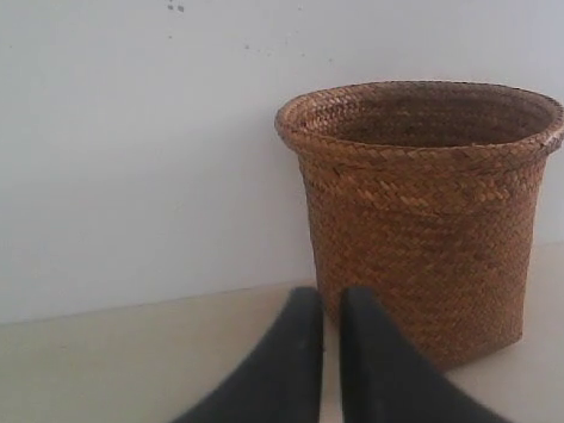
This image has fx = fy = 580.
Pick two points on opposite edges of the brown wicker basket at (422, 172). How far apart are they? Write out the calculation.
Actual size ≈ 20.5 cm
Edge pixels: (305, 188), (531, 240)
Size in the image = sqrt((531 - 305)^2 + (240 - 188)^2) = 232 px
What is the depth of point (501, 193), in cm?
46.1
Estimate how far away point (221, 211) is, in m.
0.641
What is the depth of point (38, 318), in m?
0.626
